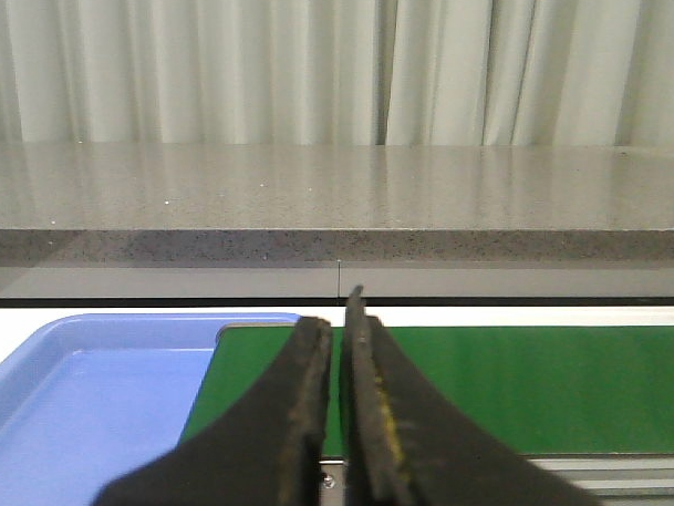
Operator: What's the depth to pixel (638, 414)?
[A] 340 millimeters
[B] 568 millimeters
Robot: [A]
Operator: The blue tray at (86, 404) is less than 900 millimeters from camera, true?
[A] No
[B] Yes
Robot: [B]
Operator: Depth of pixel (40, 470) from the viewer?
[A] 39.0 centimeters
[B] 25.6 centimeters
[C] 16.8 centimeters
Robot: [A]
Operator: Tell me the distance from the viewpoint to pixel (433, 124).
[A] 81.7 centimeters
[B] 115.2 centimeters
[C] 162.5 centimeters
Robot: [B]
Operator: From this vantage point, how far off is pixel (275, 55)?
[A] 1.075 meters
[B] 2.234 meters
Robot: [A]
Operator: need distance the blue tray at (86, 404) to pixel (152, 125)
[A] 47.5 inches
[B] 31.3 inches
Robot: [B]
